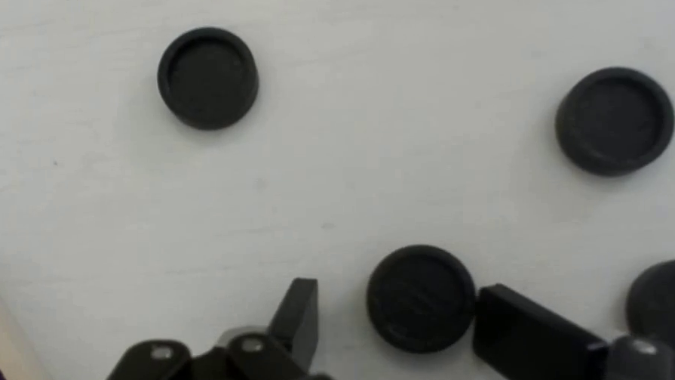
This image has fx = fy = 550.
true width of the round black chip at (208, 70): 32 mm
